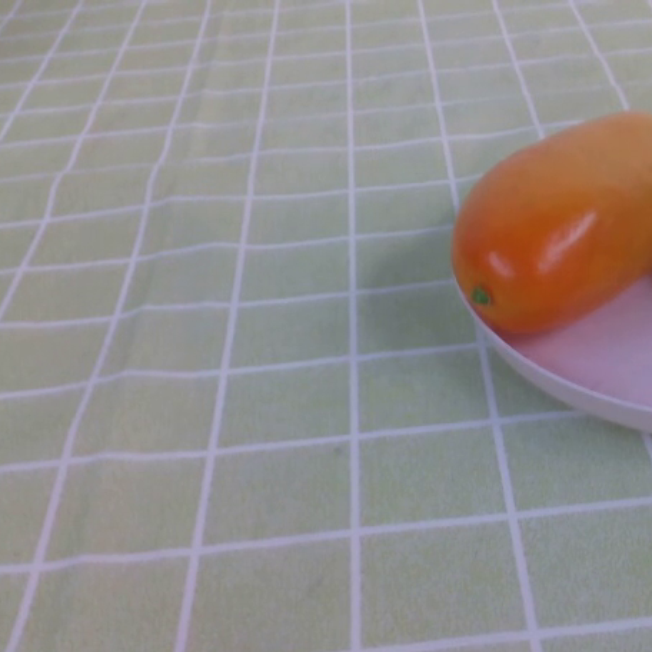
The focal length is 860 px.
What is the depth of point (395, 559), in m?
0.256
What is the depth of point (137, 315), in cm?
35.4
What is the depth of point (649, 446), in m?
0.280
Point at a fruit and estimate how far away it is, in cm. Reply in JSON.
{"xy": [579, 213], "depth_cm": 28.7}
